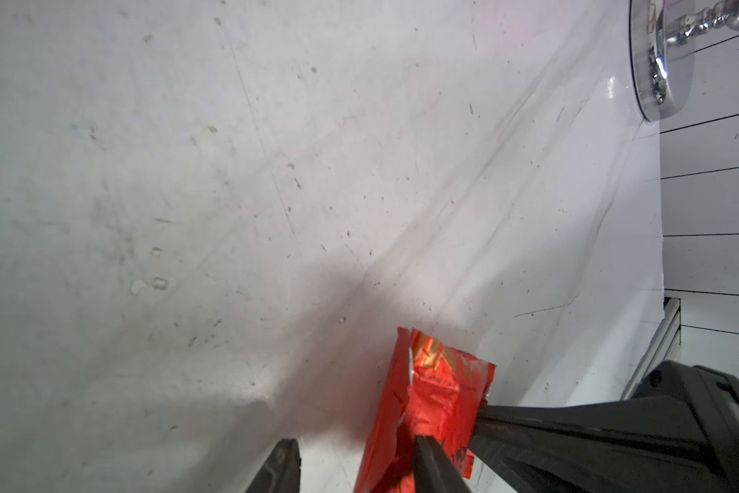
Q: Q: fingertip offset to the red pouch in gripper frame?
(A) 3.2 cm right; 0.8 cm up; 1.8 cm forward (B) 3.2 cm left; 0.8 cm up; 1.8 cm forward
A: (A) 3.2 cm right; 0.8 cm up; 1.8 cm forward
